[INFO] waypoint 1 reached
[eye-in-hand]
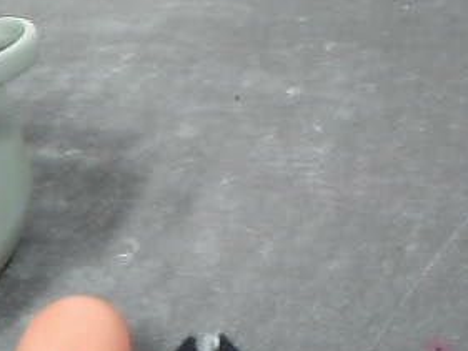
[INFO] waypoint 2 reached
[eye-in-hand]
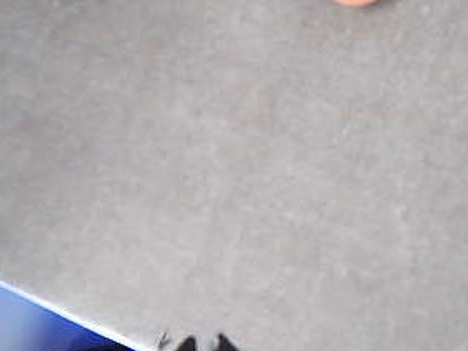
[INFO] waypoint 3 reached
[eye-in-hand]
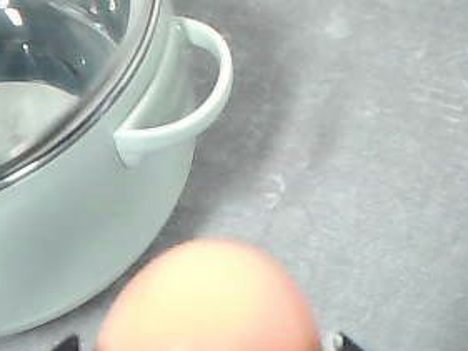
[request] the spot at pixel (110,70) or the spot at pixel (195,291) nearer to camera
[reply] The spot at pixel (195,291)
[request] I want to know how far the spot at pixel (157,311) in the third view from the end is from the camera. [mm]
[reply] ~335mm
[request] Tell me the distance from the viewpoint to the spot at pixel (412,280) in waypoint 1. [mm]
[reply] ~334mm
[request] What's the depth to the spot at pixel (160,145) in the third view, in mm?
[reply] ~318mm
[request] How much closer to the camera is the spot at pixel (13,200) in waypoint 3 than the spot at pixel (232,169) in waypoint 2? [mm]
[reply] 61mm
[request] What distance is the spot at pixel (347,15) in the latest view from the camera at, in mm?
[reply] ~507mm
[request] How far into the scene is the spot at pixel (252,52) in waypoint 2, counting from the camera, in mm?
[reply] ~369mm
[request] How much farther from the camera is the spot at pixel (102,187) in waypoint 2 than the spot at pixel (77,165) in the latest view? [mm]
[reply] 64mm
